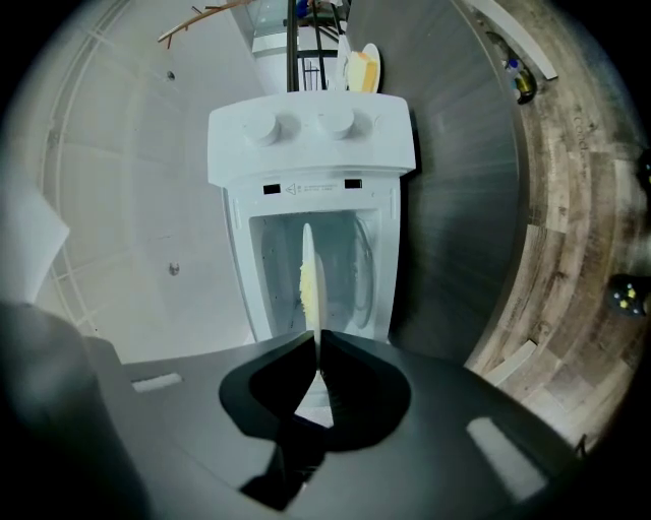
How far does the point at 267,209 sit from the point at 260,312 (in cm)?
15.7

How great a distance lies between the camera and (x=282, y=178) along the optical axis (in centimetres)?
17.5

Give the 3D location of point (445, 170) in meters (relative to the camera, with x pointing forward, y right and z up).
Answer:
(0.127, 0.134, 0.095)

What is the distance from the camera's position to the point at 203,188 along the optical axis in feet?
9.701

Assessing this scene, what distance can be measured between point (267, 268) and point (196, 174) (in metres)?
4.155

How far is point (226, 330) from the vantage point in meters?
2.065

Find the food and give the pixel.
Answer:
[302, 287]

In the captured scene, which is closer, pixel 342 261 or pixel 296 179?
pixel 296 179

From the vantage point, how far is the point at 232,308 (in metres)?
2.548

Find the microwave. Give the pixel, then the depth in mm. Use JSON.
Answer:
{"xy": [310, 153], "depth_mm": 147}

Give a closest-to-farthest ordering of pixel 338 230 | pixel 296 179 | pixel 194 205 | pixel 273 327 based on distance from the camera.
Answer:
pixel 296 179
pixel 273 327
pixel 338 230
pixel 194 205

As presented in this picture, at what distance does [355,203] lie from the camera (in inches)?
7.57

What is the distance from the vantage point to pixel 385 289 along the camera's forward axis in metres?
0.233

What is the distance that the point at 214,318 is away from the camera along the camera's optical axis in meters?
2.191

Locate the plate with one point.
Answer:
[310,267]

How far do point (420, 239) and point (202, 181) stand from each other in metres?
4.398

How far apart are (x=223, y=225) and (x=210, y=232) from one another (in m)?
0.534

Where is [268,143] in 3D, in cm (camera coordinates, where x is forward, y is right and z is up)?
(13.6, -5.7, 12.1)

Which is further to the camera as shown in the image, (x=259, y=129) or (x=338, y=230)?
(x=338, y=230)

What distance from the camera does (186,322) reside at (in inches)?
75.16
